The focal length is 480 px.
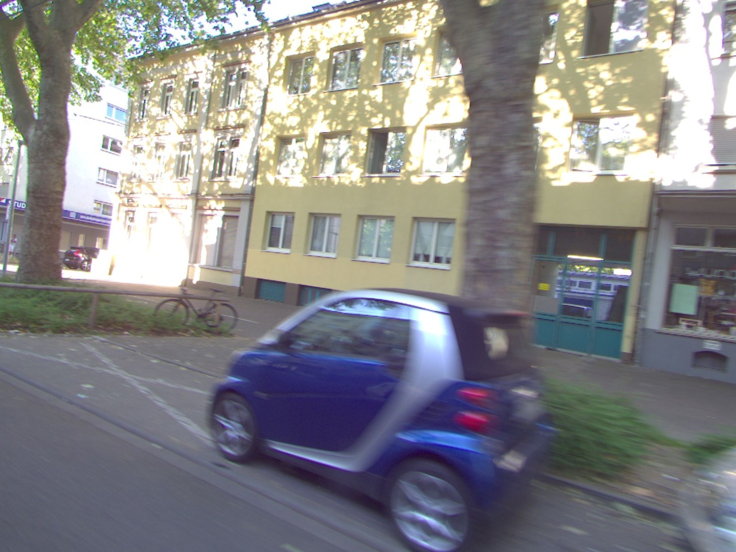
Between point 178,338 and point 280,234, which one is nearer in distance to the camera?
point 178,338

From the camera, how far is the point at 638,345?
44.5ft

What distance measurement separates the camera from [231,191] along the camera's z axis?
79.1 feet

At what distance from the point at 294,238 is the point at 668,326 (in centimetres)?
1458

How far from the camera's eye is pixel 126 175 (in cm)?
2956

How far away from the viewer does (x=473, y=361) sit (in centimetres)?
286

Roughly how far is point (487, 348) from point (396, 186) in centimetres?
1613

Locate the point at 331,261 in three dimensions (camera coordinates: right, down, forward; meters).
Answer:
(-1.52, -0.60, 20.07)

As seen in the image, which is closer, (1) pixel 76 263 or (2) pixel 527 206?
(2) pixel 527 206

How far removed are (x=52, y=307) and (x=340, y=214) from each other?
11614 millimetres

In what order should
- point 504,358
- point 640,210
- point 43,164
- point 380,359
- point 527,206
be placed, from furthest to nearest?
point 640,210
point 43,164
point 527,206
point 380,359
point 504,358

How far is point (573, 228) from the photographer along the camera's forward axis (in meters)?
15.4

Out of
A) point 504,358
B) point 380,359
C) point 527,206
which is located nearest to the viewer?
point 504,358

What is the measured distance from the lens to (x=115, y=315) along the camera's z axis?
9.26 metres

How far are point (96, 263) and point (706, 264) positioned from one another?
31672 mm

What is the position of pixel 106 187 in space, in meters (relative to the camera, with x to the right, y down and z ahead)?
(-23.13, -7.56, 43.33)

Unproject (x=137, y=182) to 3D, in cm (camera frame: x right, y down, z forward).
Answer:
(-1356, -528, 2872)

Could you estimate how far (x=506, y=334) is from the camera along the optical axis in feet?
10.6

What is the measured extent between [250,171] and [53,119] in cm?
1203

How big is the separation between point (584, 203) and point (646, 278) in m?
2.86

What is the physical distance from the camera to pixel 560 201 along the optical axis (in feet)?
49.8

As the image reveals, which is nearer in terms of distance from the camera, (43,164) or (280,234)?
(43,164)

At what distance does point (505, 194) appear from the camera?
5.12m
